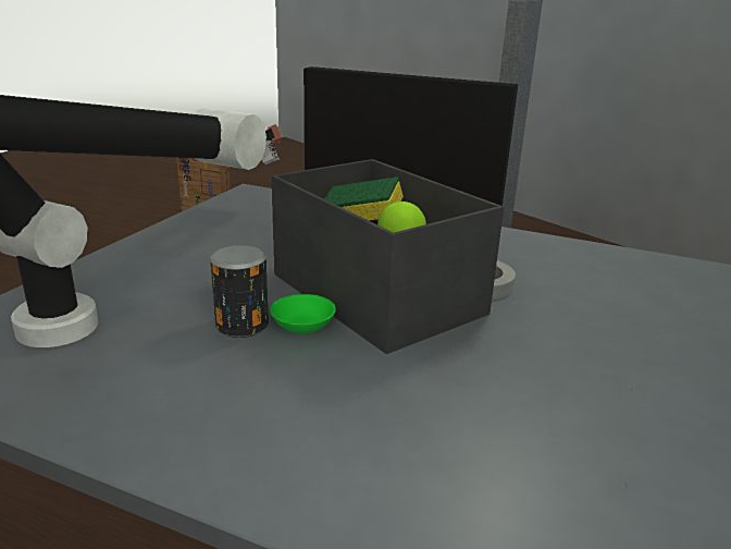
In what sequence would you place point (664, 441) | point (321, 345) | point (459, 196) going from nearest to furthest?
point (664, 441)
point (321, 345)
point (459, 196)

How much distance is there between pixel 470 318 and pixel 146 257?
1.883ft

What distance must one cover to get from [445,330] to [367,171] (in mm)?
339

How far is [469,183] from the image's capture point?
7.384ft

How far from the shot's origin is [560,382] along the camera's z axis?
0.781m

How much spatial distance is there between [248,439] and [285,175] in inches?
18.00

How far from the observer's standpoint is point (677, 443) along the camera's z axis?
0.682 metres

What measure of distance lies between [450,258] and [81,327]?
50.2 centimetres

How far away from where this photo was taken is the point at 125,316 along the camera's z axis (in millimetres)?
897

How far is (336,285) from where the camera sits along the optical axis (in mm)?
889

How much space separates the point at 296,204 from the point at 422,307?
25.0 centimetres

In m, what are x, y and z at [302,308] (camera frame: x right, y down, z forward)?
(-0.092, 0.050, 0.912)

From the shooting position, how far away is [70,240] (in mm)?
790

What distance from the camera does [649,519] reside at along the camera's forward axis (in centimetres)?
58.3

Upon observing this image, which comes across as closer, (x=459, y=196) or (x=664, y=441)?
(x=664, y=441)

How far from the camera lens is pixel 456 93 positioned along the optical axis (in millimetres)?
2147

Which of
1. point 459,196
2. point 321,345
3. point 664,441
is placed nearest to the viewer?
point 664,441

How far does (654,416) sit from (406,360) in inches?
11.85

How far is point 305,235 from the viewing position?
92.8 centimetres

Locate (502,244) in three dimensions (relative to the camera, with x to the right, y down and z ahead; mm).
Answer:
(262, -58, 1197)

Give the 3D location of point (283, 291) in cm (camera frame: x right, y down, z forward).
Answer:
(-13.1, 2.7, 98.6)

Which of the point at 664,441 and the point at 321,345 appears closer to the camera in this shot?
the point at 664,441
